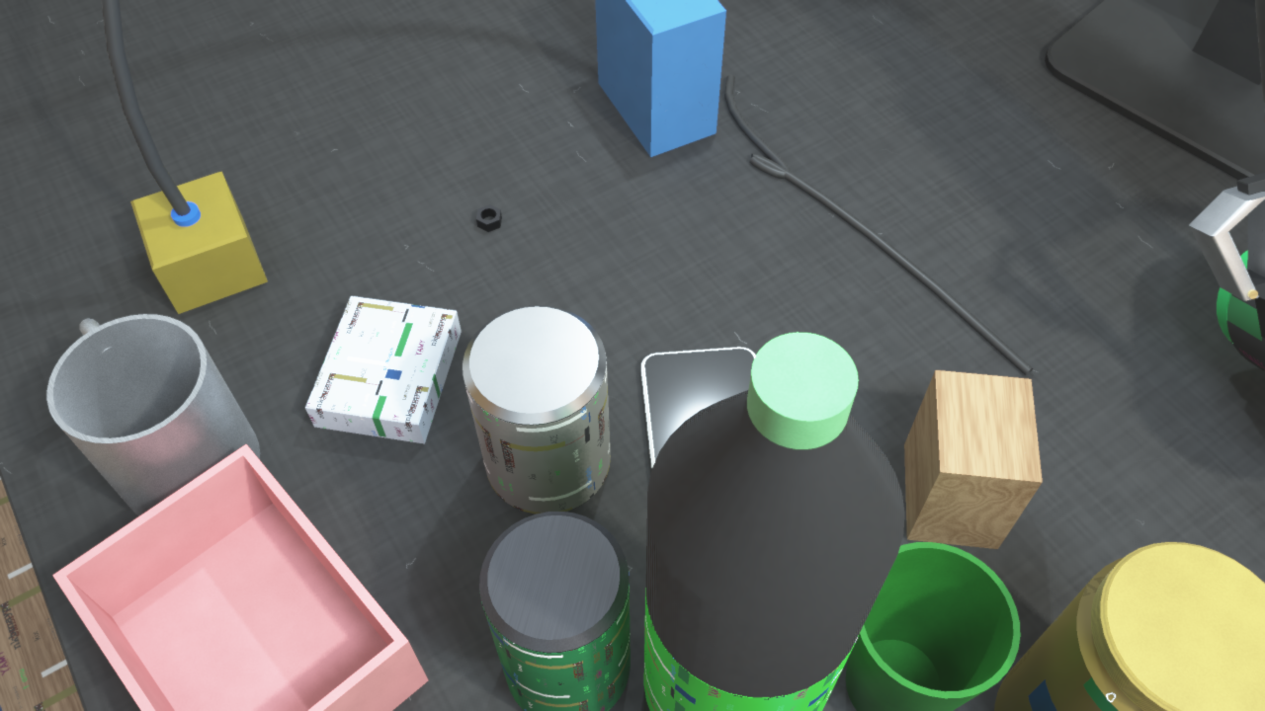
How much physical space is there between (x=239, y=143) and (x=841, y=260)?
0.445 metres

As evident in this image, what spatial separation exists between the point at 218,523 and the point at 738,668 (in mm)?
345

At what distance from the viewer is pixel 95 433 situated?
601 millimetres

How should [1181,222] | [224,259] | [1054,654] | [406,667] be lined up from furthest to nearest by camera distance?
[1181,222], [224,259], [406,667], [1054,654]

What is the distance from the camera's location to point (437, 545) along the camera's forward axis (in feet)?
2.008

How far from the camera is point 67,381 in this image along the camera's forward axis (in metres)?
0.572

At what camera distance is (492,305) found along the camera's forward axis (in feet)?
2.324

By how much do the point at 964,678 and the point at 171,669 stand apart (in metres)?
0.408

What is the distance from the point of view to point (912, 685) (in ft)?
1.538

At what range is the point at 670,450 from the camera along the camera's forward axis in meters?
0.369

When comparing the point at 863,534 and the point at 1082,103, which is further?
the point at 1082,103

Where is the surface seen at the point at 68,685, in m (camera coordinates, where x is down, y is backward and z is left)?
(0.401, -1.308, 0.685)

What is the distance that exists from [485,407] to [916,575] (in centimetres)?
22.7

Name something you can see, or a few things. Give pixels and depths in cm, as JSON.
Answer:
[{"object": "nut", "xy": [487, 213], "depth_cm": 74.9}, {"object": "cup", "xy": [933, 633], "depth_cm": 55.6}]

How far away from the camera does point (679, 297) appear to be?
2.334 feet

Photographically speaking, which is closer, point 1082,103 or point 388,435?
point 388,435

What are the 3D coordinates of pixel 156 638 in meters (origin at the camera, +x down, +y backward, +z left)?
(0.152, -0.579, 0.256)

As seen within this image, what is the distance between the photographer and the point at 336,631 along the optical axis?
1.905 feet
